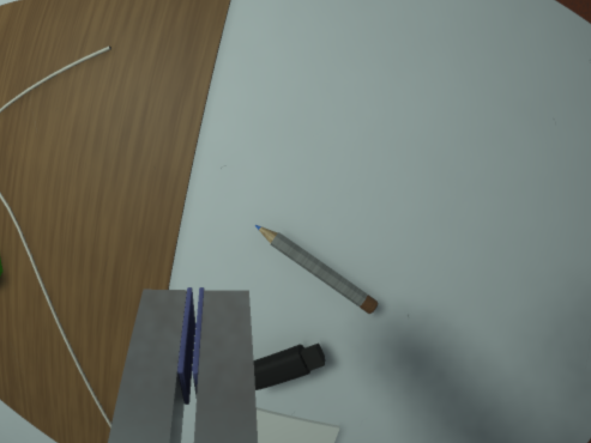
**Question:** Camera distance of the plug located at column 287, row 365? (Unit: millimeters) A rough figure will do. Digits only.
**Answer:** 210

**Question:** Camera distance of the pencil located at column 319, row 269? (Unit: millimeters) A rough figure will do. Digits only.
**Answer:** 210

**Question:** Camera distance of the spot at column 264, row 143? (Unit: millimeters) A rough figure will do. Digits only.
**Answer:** 217

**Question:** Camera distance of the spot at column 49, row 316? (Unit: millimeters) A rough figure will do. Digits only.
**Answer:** 253

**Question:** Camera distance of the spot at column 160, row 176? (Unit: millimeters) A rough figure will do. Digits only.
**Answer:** 226

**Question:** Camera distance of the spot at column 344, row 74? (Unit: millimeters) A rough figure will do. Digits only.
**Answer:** 206

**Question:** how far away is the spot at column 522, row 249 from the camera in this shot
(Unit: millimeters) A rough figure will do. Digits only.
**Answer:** 201

